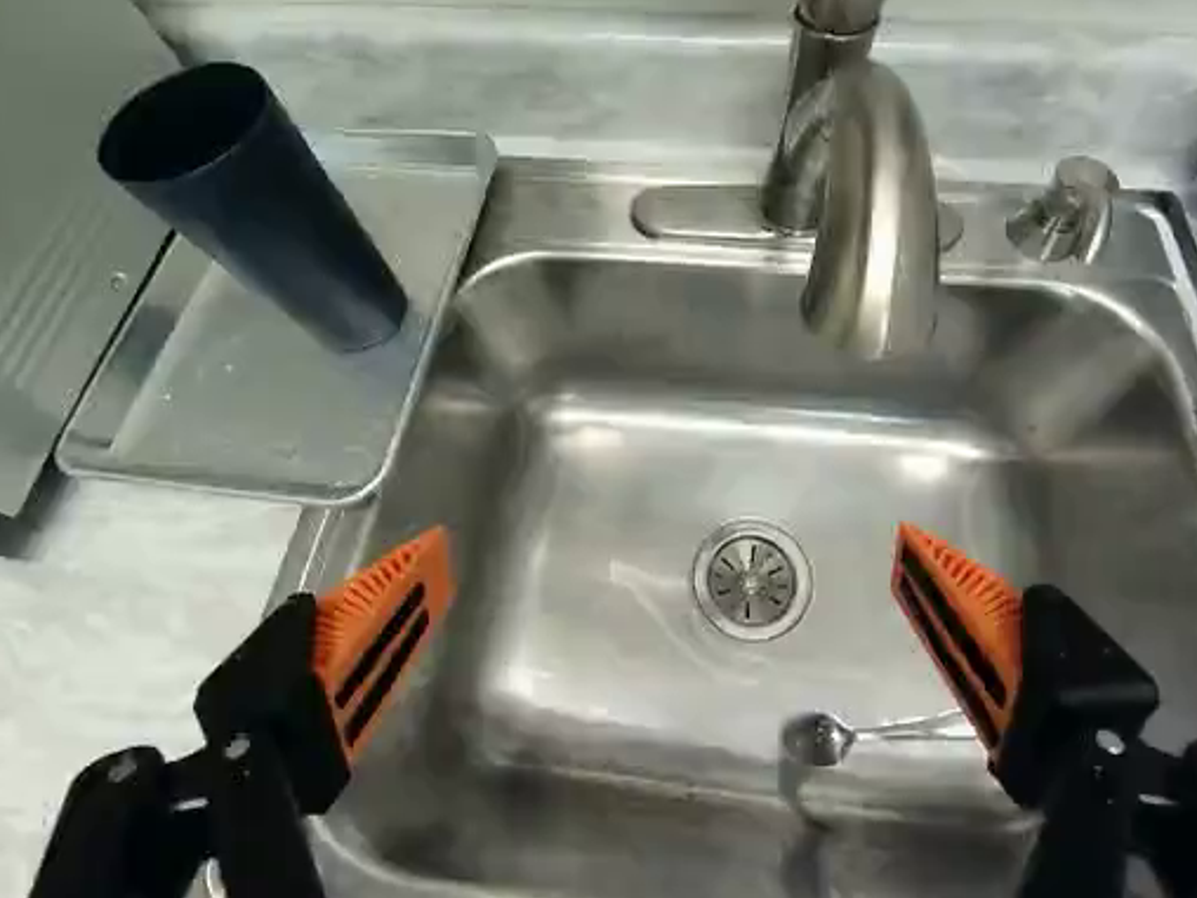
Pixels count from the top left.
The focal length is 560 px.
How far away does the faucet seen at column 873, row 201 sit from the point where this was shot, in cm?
20.3 cm
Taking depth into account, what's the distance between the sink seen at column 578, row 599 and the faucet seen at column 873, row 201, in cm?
45.4 cm
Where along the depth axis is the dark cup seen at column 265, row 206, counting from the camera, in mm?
293 mm
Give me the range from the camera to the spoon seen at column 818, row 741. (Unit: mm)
484 mm
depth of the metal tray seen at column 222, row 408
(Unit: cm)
40.0 cm
